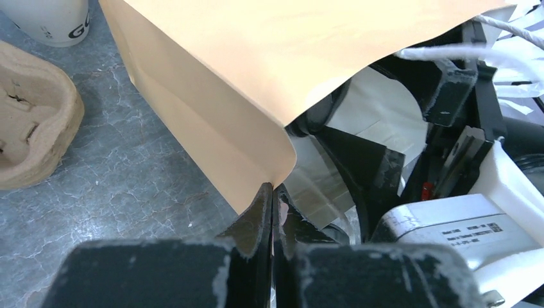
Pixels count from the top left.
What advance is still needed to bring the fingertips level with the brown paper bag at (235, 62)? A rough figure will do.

Approx. 3 cm.

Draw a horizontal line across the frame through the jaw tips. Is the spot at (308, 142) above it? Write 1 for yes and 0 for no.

1.

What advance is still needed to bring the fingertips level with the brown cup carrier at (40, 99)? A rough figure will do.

Approx. 11 cm.

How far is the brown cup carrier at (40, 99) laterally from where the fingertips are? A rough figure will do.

Roughly 20 cm left for the brown cup carrier at (40, 99).

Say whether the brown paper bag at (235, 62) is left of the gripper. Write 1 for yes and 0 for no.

1

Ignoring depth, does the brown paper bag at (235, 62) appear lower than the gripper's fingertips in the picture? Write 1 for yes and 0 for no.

0.

